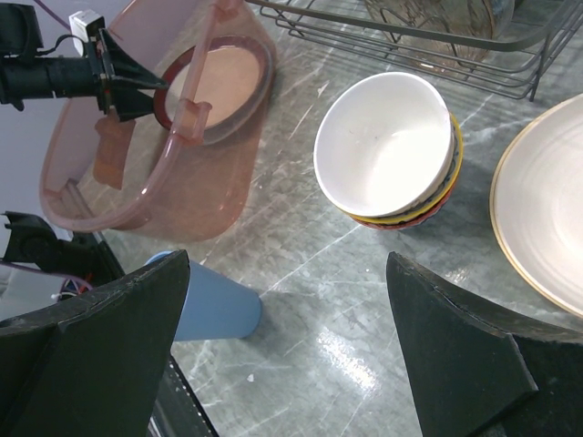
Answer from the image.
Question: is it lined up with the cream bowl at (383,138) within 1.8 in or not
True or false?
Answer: False.

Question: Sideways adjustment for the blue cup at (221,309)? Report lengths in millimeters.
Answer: Left: 73 mm.

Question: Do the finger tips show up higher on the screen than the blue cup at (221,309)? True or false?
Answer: True.

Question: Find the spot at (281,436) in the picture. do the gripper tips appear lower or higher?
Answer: Higher.

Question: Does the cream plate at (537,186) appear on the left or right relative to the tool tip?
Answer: Right.

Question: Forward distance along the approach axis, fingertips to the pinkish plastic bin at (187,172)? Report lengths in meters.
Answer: 0.229 m.

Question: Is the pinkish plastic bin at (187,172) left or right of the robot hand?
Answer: Left.

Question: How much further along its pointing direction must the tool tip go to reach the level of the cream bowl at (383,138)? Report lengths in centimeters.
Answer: 17.3 cm.

